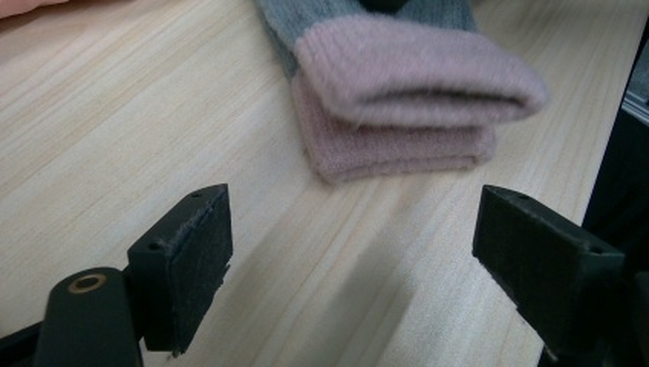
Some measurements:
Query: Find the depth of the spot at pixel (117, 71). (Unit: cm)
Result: 14.4 centimetres
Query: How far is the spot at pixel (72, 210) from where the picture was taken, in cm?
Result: 11.8 centimetres
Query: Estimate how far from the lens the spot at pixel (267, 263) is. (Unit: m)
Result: 0.118 metres
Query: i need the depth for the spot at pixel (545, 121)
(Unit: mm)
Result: 163 millimetres
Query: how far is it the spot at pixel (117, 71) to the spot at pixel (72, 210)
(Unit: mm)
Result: 65 millimetres
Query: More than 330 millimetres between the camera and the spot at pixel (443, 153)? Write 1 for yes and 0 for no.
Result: 0
